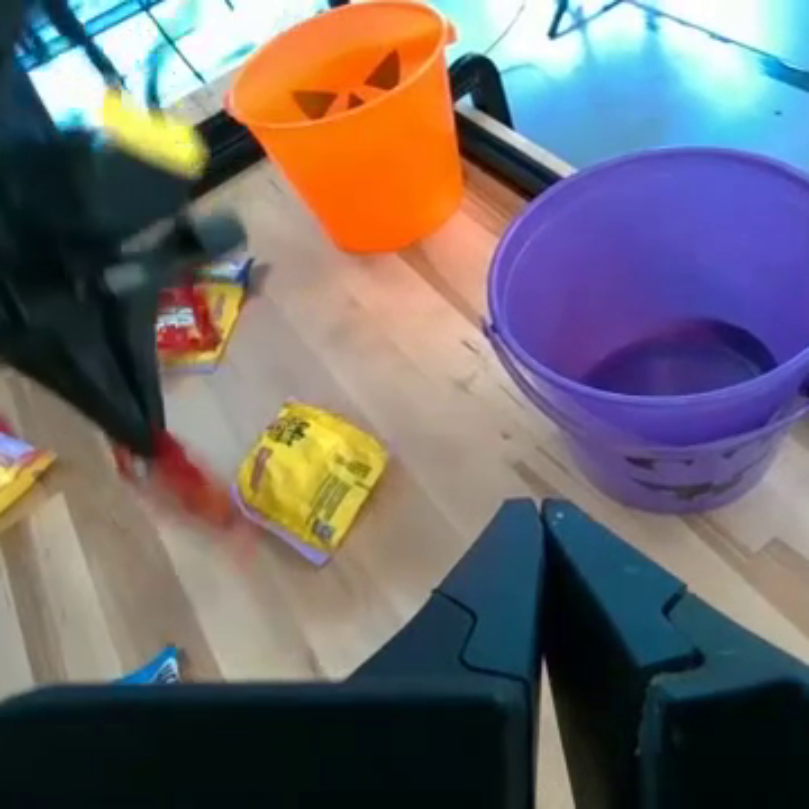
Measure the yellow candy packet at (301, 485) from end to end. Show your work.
Actual span ~ 7.2 cm
Edge pixels: (274, 531), (343, 418)
Apparent span = sqrt((343 - 274)**2 + (531 - 418)**2) = 132 px
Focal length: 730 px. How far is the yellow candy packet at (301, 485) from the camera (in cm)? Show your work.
Depth = focal length * actual span / apparent span = 730 * 7.2 / 132 = 39.8 cm
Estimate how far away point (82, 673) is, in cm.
37.4
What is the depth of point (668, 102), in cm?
200.3
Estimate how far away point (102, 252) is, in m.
0.306
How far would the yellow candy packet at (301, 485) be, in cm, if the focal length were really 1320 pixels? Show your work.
Depth = focal length * actual span / apparent span = 1320 * 7.2 / 132 = 72.0 cm
